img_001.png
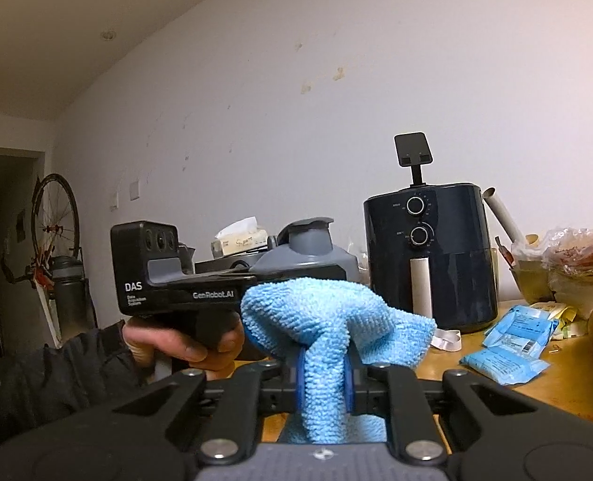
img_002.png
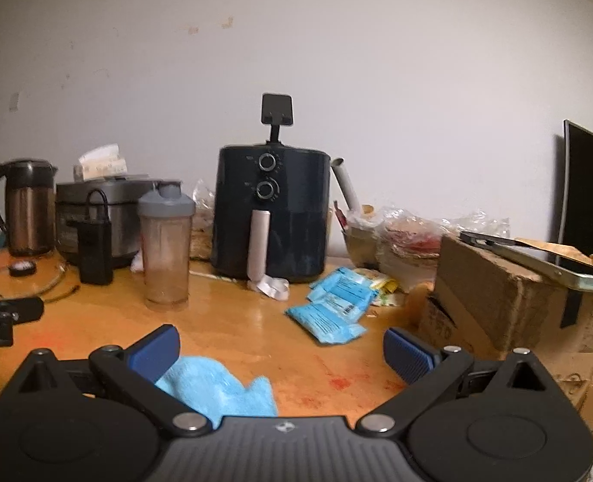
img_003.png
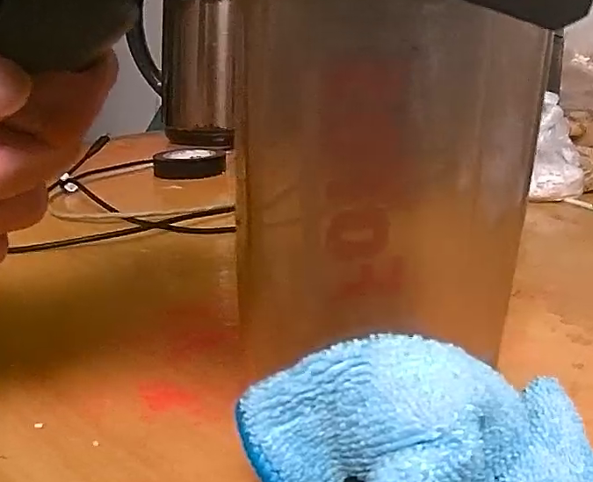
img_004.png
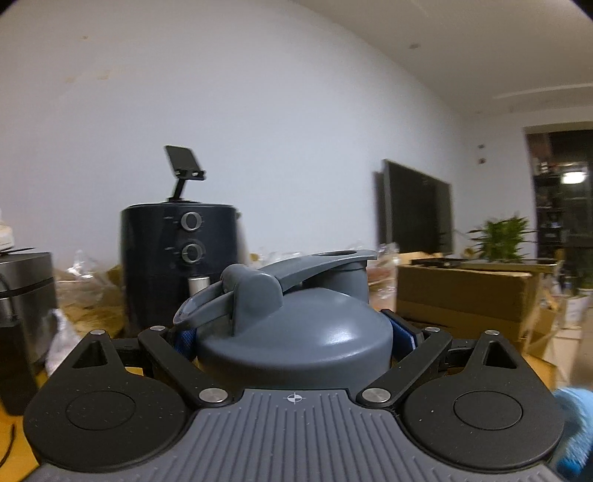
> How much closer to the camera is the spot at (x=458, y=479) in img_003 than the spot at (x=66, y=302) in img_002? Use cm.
33.2
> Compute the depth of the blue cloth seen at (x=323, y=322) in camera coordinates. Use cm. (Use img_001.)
11.7
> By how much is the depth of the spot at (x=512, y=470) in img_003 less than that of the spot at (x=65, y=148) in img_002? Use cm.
99.4
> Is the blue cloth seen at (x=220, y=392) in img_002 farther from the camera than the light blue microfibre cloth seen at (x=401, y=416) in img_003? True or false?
True
